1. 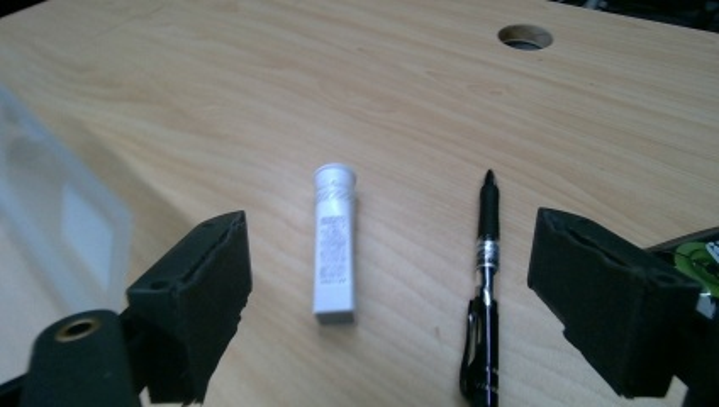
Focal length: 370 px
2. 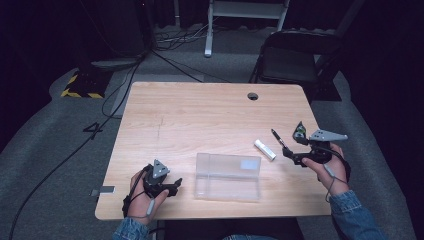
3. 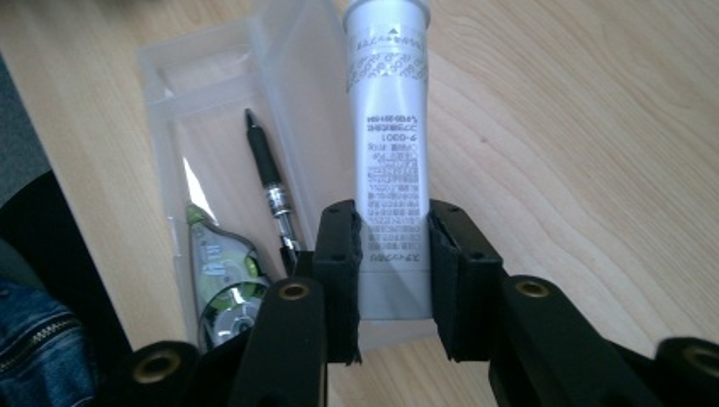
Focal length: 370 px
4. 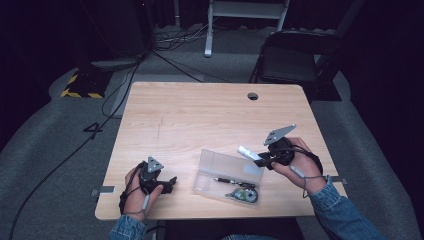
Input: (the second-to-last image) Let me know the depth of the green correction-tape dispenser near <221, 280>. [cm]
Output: 19.3
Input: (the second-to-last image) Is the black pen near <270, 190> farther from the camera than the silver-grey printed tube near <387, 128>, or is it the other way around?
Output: black pen
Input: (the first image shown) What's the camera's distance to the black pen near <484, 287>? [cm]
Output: 18.5
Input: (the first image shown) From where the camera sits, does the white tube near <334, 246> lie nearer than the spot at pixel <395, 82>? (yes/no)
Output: Yes.
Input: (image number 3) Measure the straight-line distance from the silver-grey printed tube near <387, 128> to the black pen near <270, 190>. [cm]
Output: 13.3
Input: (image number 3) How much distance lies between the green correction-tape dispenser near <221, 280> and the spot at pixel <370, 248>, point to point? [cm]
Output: 13.3
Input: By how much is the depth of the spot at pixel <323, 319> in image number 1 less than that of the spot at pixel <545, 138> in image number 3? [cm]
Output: 4.9
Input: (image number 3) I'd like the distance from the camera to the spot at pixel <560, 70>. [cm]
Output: 23.9
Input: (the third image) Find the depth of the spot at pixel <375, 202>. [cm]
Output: 8.9
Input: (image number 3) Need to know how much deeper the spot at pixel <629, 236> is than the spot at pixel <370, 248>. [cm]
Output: 12.0
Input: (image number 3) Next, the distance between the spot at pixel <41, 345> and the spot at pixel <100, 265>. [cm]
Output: 6.5
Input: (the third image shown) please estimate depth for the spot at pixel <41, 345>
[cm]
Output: 22.0
